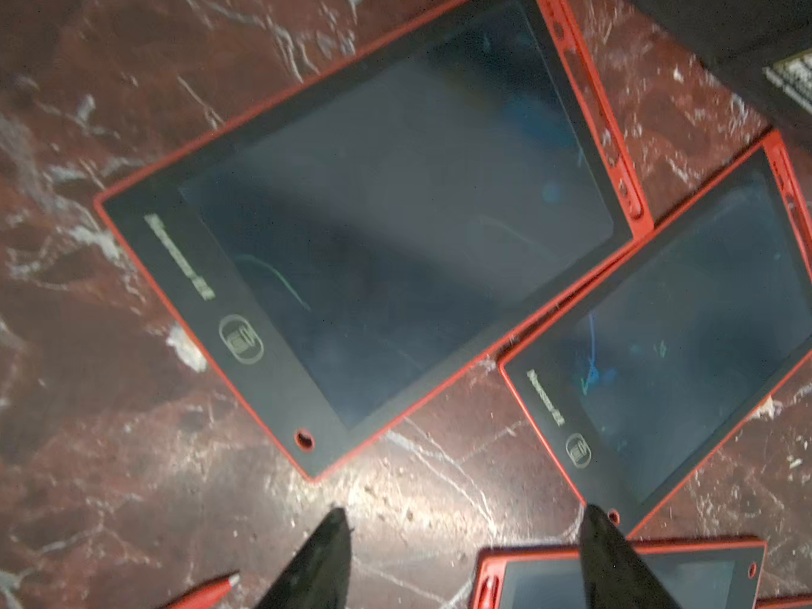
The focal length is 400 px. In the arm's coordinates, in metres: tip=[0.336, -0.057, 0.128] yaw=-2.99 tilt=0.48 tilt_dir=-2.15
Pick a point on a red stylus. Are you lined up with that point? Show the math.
Red stylus: at (202, 597)
Going straight down, the gripper lands at: (390, 380)
Gap right in the picture ~ -0.086 m
Gap up in the picture ~ -0.088 m
Picture right, in the arm's axes = (cos(yaw), sin(yaw)) = (cos(-2.99), sin(-2.99)) = (-0.989, -0.151)
Picture up, in the arm's axes = (-sin(yaw), cos(yaw)) = (0.151, -0.989)
Move = gap right * picture right + gap up * picture up = -0.086 * (-0.989, -0.151) + (-0.088) * (0.151, -0.989) = (0.072, 0.100) m
Goal = tip + move = (0.336, -0.057) + (0.072, 0.100) = (0.408, 0.043) m
Distance to move = sqrt(0.072**2 + 0.100**2) = 0.123 m
Lined up (within 0.02 m)? 0.123 >= 0.02, so no
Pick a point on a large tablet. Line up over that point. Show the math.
Large tablet: at (350, 240)
Going straight down, the gripper lands at: (390, 380)
Gap right in the picture ~ -0.017 m
Gap up in the picture ~ 0.063 m
Picture right, in the arm's axes = (cos(yaw), sin(yaw)) = (cos(-2.99), sin(-2.99)) = (-0.989, -0.151)
Picture up, in the arm's axes = (-sin(yaw), cos(yaw)) = (0.151, -0.989)
Move = gap right * picture right + gap up * picture up = -0.017 * (-0.989, -0.151) + 0.063 * (0.151, -0.989) = (0.026, -0.060) m
Goal = tip + move = (0.336, -0.057) + (0.026, -0.060) = (0.362, -0.117) m
Distance to move = sqrt(0.026**2 + (-0.060)**2) = 0.065 m
Already lined up (within 0.02 m)? 0.065 >= 0.02, so no
